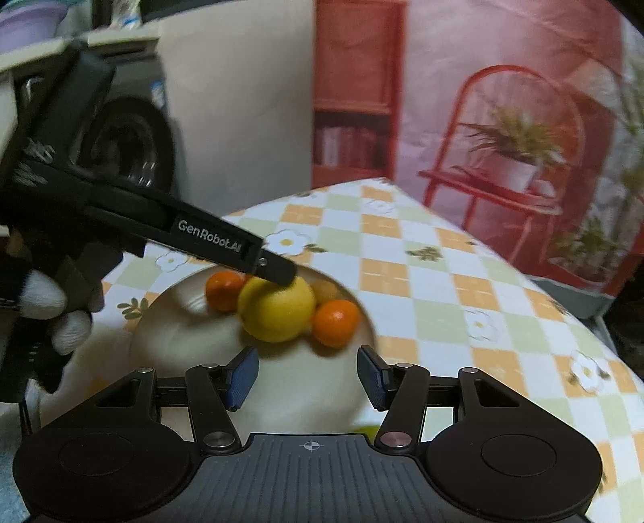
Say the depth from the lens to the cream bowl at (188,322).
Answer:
25.5 cm
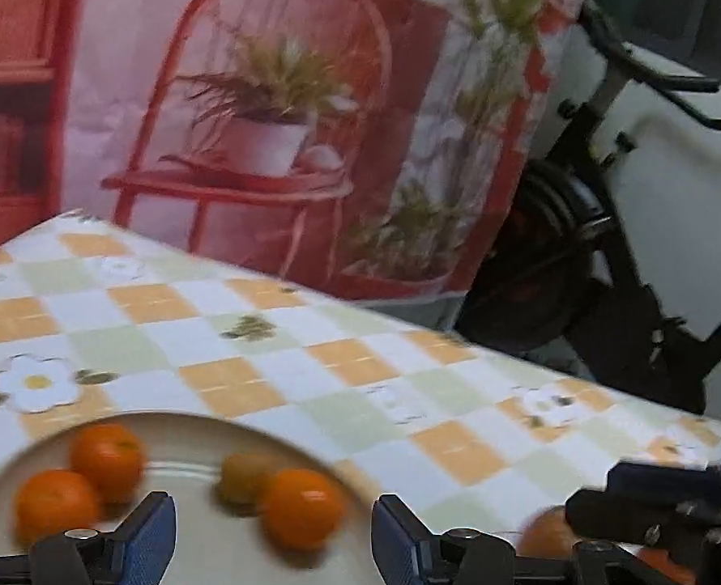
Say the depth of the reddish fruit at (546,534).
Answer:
27.0 cm
